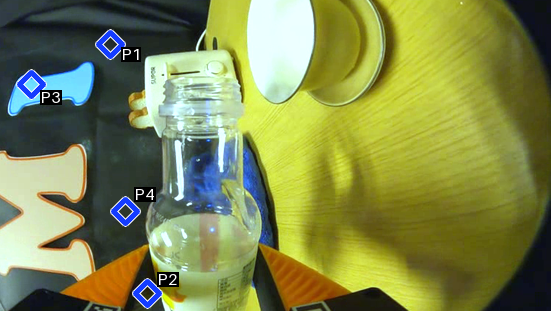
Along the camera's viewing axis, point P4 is 39.3 cm out.
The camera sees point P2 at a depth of 8.5 cm.
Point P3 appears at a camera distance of 34.9 cm.
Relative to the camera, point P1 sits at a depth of 46.9 cm.
